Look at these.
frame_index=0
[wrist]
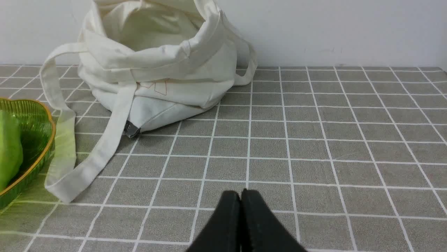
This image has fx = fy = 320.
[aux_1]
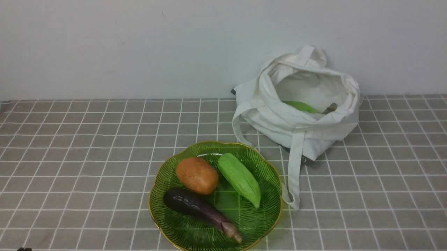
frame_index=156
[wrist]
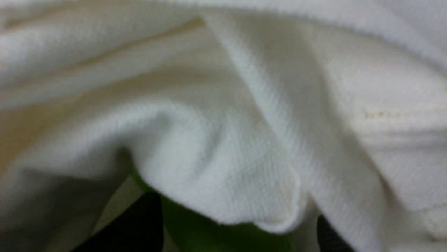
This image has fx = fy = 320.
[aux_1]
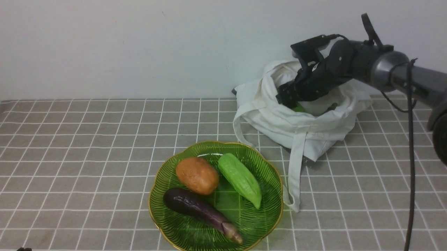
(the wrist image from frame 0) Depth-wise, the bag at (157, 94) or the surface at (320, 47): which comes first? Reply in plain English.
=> the bag at (157, 94)
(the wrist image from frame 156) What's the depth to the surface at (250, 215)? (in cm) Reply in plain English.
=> Maybe 8.8cm.
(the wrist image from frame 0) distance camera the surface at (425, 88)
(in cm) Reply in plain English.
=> Roughly 51.9cm.
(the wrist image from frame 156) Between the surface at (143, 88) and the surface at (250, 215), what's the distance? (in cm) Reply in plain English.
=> 4.7cm
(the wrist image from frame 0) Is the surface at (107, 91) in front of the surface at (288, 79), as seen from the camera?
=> Yes.
